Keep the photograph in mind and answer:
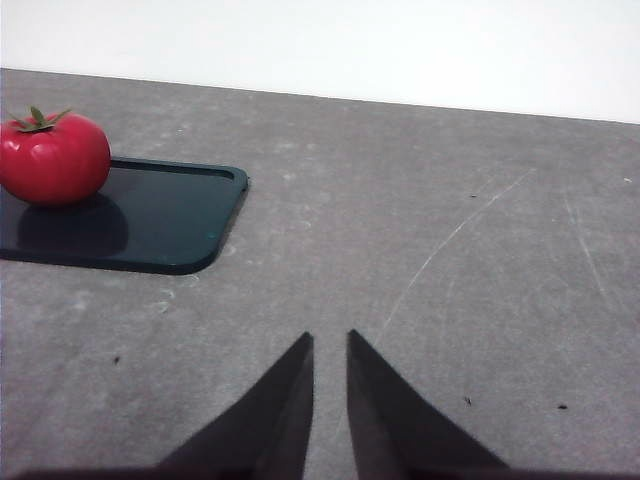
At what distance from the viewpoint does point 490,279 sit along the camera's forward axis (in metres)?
0.341

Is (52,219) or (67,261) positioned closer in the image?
(67,261)

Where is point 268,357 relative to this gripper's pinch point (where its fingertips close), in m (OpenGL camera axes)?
(-0.036, -0.040, -0.139)

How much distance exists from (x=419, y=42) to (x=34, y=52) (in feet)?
1.875

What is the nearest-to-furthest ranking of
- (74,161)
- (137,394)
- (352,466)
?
1. (352,466)
2. (137,394)
3. (74,161)

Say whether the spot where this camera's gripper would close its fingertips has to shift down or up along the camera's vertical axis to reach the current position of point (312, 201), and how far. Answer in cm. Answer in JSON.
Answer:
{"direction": "up", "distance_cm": 6.4}

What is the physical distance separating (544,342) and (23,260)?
0.356 metres

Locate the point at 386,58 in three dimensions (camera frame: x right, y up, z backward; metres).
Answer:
(0.084, 0.259, -0.650)

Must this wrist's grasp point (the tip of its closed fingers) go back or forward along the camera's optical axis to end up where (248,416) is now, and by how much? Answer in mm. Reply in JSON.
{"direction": "back", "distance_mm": 43}

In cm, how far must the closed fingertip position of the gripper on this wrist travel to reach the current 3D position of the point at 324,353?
15.0

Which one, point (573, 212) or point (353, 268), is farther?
point (573, 212)

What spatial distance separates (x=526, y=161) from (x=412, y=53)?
0.234 metres

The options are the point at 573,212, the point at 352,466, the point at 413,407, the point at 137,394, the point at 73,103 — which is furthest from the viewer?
the point at 73,103

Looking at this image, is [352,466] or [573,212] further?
[573,212]

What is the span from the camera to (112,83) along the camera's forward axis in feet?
2.165

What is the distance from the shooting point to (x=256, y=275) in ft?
1.061

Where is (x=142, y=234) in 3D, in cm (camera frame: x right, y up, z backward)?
(-14.2, 0.3, -34.7)

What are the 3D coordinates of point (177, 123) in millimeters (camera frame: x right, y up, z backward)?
(-183, 141, -552)

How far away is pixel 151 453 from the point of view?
0.210m

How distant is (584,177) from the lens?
1.678ft

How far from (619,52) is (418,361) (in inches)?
23.60

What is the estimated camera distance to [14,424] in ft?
0.706

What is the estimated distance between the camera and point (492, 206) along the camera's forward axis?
437mm

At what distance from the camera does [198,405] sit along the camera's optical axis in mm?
233

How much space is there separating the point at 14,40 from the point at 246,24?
0.354 meters

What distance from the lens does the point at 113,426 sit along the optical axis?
219 mm

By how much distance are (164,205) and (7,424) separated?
20.7 cm
